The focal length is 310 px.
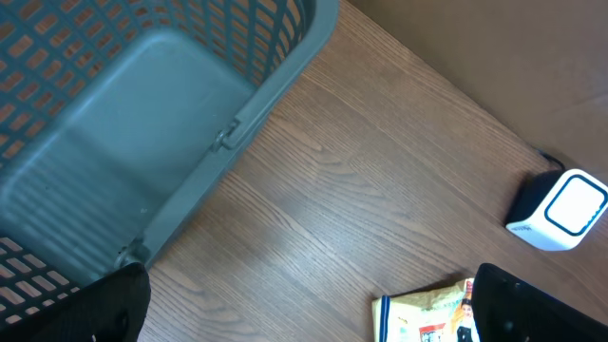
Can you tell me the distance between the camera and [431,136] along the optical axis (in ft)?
1.789

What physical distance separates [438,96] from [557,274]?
0.377 metres

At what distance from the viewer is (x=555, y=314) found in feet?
0.207

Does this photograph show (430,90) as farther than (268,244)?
Yes

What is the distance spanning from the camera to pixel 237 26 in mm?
379

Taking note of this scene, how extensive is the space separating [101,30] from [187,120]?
0.152 meters

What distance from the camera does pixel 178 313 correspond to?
0.437m

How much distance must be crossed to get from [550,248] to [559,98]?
24.5cm

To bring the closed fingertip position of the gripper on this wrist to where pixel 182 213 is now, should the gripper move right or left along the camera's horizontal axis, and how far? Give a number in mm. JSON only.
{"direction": "left", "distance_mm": 73}

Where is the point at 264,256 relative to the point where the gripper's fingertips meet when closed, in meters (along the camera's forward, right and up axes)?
(0.373, -0.061, -0.095)

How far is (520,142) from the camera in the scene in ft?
1.871

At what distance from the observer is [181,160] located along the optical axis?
1.480 ft

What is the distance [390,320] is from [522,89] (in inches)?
16.28

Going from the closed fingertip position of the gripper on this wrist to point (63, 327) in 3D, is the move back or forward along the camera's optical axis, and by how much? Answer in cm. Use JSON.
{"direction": "back", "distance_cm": 3.2}

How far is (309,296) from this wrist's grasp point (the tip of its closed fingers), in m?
0.405

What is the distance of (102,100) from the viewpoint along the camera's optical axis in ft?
1.466

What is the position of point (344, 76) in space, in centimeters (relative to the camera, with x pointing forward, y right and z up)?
(54.0, 6.8, 16.7)

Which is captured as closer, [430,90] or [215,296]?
[215,296]

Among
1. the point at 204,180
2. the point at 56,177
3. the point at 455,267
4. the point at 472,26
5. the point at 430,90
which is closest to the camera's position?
the point at 204,180

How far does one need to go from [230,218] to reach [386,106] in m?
0.324

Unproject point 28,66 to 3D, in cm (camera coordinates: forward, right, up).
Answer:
(34.4, -31.2, 11.9)

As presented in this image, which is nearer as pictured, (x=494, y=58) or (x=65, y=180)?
(x=65, y=180)

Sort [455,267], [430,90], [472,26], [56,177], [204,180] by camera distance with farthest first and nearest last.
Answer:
[430,90], [455,267], [472,26], [56,177], [204,180]

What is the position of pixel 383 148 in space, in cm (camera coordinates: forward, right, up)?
(52.8, 13.3, 4.0)

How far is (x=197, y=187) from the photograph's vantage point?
0.630ft

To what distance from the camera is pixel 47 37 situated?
1.114 ft

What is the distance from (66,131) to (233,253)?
29.4 centimetres
